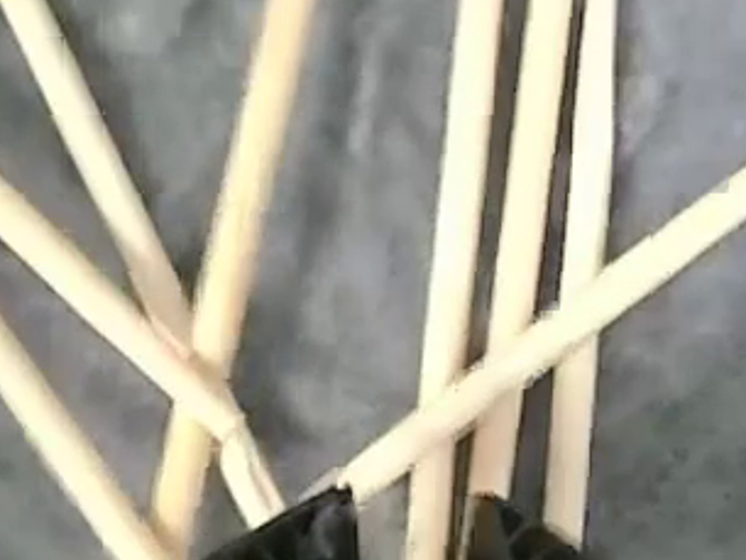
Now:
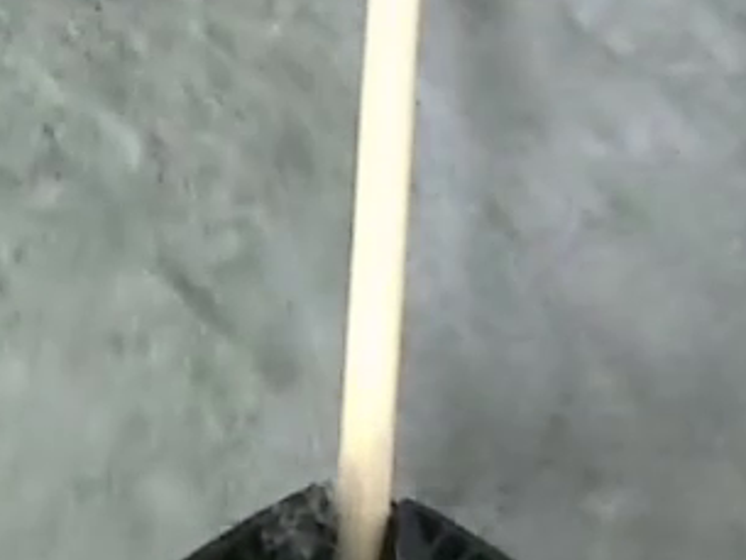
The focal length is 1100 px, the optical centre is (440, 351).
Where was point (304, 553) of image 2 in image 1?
on the gripper
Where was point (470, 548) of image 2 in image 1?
on the gripper
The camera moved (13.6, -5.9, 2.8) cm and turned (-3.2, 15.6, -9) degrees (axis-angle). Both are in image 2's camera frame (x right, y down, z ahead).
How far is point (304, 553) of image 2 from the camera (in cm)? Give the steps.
Match in image 1: it moves with the camera, so can't triangulate
Depth by eye: about 11.8 cm
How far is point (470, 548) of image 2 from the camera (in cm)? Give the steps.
Match in image 1: it moves with the camera, so can't triangulate
Depth by eye: about 11.9 cm
